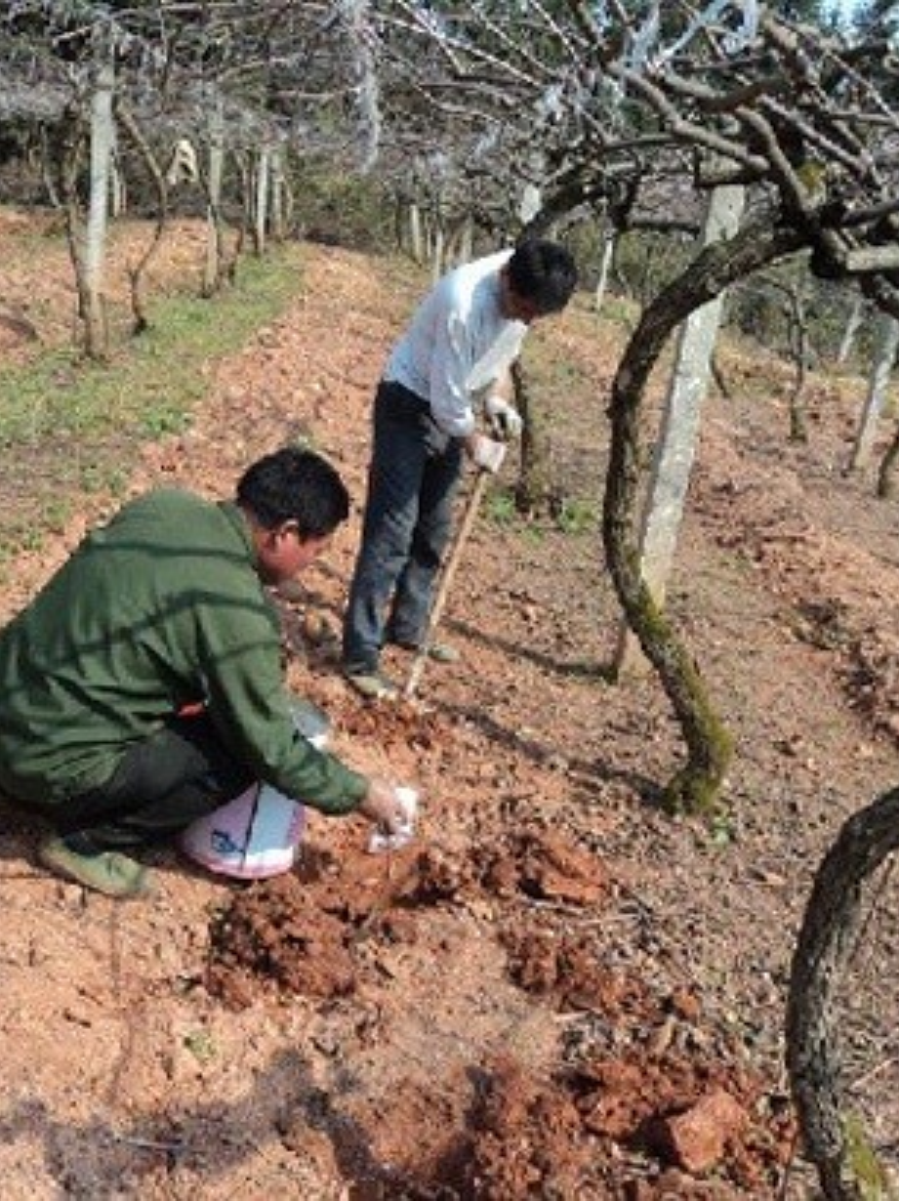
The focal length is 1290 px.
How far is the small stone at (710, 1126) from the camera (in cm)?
289.6
